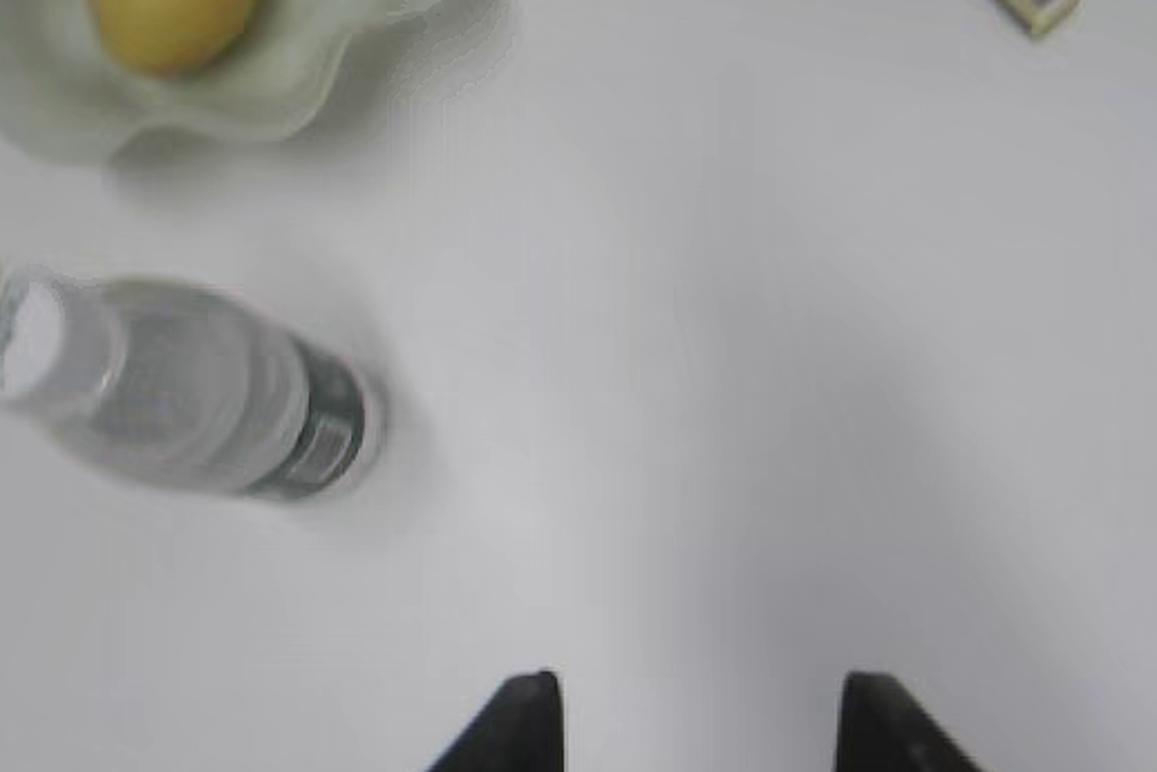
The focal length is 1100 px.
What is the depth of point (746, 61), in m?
0.409
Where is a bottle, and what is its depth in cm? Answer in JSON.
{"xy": [160, 381], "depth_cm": 27.6}
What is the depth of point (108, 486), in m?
0.400
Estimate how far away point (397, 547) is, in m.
0.395
